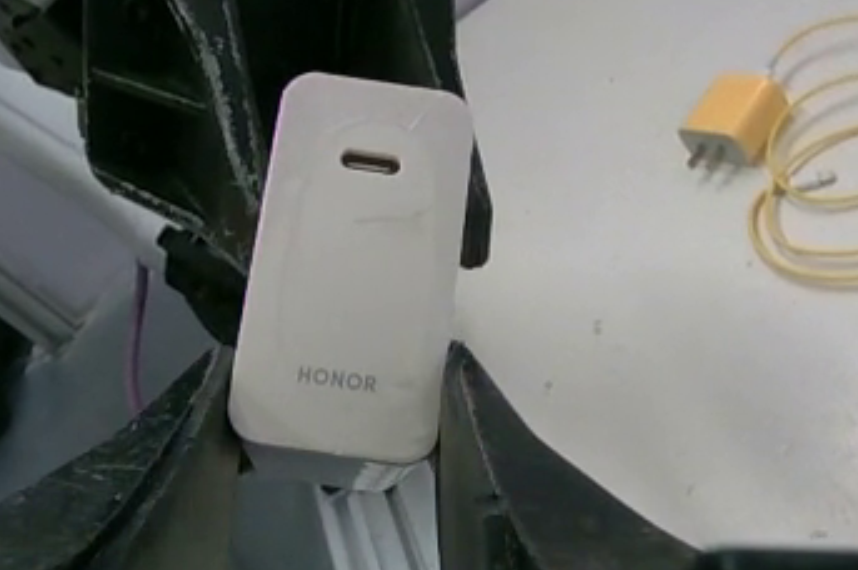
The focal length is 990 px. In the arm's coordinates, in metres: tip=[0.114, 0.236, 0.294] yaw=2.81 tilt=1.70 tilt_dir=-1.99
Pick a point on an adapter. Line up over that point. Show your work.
Adapter: pixel (343, 338)
Going straight down, the gripper lands at: (337, 367)
Error right in the picture ≈ 0.010 m
Error up in the picture ≈ -0.007 m (measured in the arm's xy plane; from this camera angle, the point appears above the landing spot)
Picture right, in the arm's axes = (cos(yaw), sin(yaw)) = (cos(2.81), sin(2.81)) = (-0.946, 0.326)
Picture up, in the arm's axes = (-sin(yaw), cos(yaw)) = (-0.326, -0.946)
Move = error right · picture right + error up · picture up = 0.010 · (-0.946, 0.326) + (-0.007) · (-0.326, -0.946) = (-0.007, 0.010) m
New position = tip + move = (0.114, 0.236) + (-0.007, 0.010) = (0.107, 0.246) m
Length of the move = √((-0.007)² + 0.010²) = 0.012 m
Lined up before the move (within 0.02 m)? 0.012 < 0.02, so yes
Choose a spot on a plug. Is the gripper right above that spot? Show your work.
Plug: pixel (734, 123)
Going straight down, the gripper lands at: (337, 367)
Error right in the picture ≈ 0.051 m
Error up in the picture ≈ 0.341 m
Picture right, in the arm's axes = (cos(yaw), sin(yaw)) = (cos(2.81), sin(2.81)) = (-0.946, 0.326)
Picture up, in the arm's axes = (-sin(yaw), cos(yaw)) = (-0.326, -0.946)
Move = error right · picture right + error up · picture up = 0.051 · (-0.946, 0.326) + 0.341 · (-0.326, -0.946) = (-0.159, -0.306) m
New position = tip + move = (0.114, 0.236) + (-0.159, -0.306) = (-0.045, -0.070) m
Length of the move = √((-0.159)² + (-0.306)²) = 0.345 m
Lined up (within 0.02 m)? 0.345 ≥ 0.02, so no
